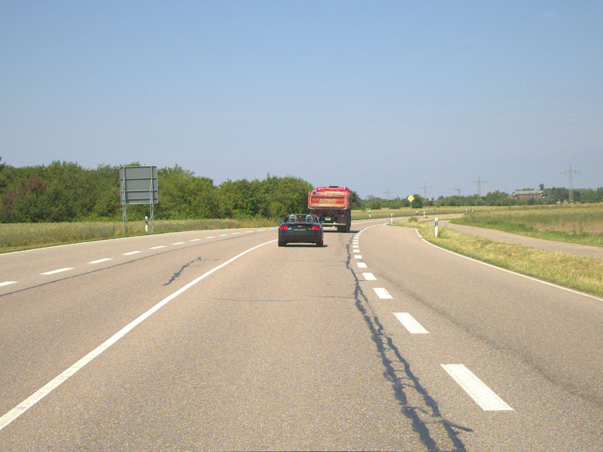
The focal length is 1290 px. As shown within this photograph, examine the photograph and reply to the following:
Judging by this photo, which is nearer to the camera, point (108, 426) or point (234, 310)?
point (108, 426)

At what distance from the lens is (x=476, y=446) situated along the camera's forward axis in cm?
842

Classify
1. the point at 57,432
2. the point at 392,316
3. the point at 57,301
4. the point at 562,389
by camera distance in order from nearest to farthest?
the point at 57,432 → the point at 562,389 → the point at 392,316 → the point at 57,301

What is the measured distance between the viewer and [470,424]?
9131 millimetres

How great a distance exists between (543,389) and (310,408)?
2.34 m

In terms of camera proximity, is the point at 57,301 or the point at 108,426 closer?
the point at 108,426

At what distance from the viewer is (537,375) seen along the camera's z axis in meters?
12.0

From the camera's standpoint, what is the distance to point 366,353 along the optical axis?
13.7 meters

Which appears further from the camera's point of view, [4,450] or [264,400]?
[264,400]

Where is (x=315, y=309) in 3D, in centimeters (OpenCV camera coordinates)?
(21, 124, 1940)

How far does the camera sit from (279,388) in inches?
431

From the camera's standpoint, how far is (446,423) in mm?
9279

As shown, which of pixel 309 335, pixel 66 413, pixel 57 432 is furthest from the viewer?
pixel 309 335

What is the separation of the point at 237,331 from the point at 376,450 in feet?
25.7

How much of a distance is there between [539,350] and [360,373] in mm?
2881

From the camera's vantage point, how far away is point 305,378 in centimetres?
1164

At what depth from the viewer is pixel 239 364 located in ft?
41.4

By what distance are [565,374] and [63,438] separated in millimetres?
5355

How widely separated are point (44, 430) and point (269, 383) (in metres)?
2.79

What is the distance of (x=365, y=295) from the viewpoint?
22.6 meters

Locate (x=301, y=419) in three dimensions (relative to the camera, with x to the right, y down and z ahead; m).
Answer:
(0.00, 1.40, 9.41)

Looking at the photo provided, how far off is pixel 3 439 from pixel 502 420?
3537 mm

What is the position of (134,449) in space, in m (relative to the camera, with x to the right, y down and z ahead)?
(-1.06, 1.41, 8.21)
